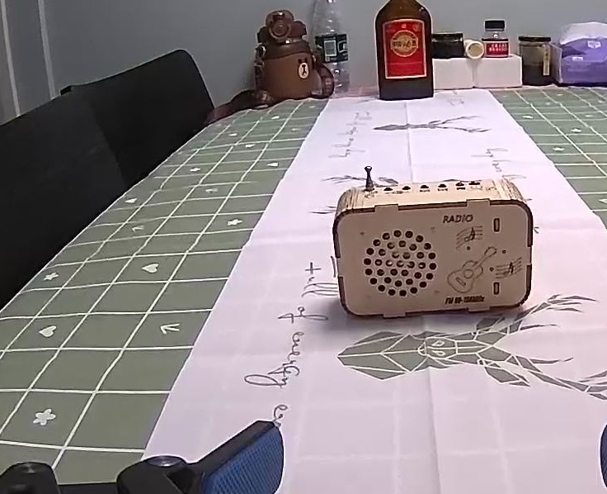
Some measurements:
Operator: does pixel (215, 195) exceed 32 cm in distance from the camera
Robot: Yes.
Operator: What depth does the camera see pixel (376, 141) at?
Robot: ~77.7 cm.
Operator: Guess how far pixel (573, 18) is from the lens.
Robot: ~109.7 cm.
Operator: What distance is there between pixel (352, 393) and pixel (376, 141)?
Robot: ~51.8 cm.
